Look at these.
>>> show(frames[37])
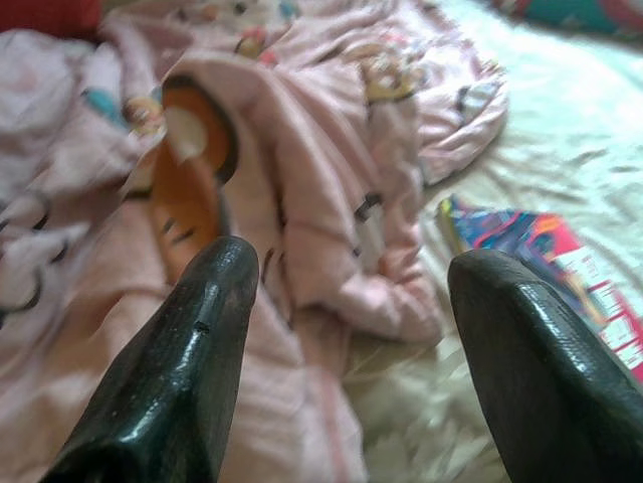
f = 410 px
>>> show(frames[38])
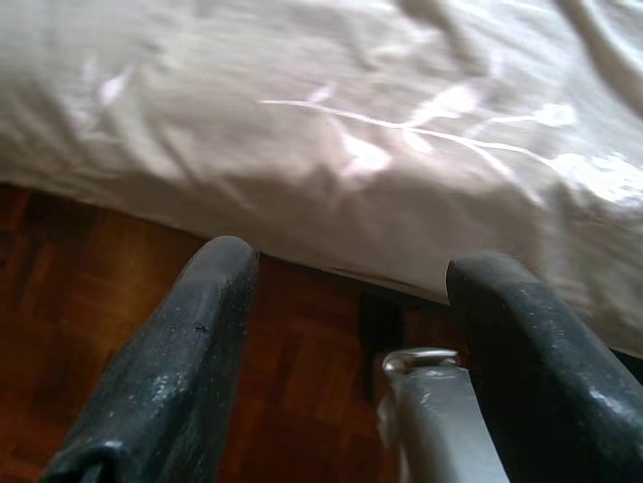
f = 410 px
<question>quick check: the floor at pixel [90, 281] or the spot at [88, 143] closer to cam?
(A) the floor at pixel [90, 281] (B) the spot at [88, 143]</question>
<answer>(B)</answer>
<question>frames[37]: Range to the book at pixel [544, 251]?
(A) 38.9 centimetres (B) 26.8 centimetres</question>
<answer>(A)</answer>
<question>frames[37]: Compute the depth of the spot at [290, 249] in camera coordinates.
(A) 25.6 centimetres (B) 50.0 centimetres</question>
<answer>(A)</answer>
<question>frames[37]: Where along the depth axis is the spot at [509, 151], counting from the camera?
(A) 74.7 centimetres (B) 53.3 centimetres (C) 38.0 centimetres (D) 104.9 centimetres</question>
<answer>(B)</answer>
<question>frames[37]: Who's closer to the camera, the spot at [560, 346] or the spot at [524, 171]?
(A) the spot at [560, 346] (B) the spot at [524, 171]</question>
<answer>(A)</answer>
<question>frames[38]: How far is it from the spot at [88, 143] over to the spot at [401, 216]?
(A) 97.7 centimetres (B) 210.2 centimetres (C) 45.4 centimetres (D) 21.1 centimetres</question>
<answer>(D)</answer>
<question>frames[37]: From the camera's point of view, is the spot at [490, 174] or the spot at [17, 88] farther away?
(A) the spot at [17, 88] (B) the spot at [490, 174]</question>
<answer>(B)</answer>
